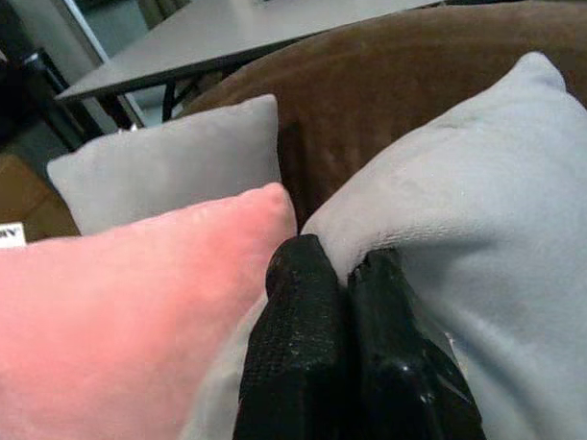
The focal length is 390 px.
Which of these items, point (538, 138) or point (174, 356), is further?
point (174, 356)

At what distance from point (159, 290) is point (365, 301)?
0.768 ft

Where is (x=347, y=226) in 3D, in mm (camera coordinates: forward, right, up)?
(84, 12, -1)

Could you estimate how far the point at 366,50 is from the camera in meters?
0.483

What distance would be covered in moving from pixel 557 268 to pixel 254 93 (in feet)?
1.635

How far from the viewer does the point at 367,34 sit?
49.5cm

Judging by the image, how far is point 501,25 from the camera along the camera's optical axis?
1.341 feet

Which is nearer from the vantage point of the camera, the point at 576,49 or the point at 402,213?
the point at 402,213

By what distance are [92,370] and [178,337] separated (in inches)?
2.24

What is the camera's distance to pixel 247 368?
0.201 feet

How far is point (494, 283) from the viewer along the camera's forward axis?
0.282 feet

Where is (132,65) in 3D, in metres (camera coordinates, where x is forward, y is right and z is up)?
(0.934, -0.383, 0.366)

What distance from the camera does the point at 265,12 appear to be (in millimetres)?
866

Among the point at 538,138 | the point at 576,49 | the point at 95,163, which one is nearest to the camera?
the point at 538,138

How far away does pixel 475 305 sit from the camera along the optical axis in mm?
87

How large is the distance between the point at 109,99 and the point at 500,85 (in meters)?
0.838

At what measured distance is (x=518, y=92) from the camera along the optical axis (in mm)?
173

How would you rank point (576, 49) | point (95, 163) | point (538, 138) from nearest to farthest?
point (538, 138) < point (576, 49) < point (95, 163)

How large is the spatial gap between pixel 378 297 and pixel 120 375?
242 mm

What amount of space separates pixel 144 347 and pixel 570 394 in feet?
0.779

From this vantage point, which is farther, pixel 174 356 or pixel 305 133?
pixel 305 133

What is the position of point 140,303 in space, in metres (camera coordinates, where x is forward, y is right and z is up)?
(0.269, -0.105, -0.057)

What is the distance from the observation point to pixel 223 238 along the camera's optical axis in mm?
300
